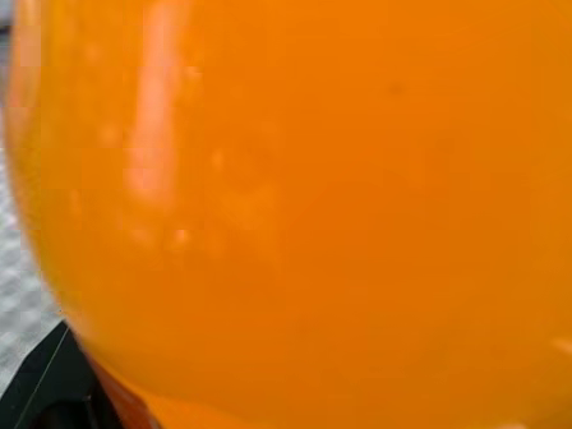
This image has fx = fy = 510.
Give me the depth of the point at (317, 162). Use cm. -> approximately 5.2 centimetres
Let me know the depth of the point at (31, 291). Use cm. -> approximately 21.5 centimetres
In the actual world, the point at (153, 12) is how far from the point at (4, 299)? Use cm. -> approximately 19.4 centimetres
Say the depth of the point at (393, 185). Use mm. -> approximately 52 millimetres
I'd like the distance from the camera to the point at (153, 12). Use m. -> approximately 0.058 metres
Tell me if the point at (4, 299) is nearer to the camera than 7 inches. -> no
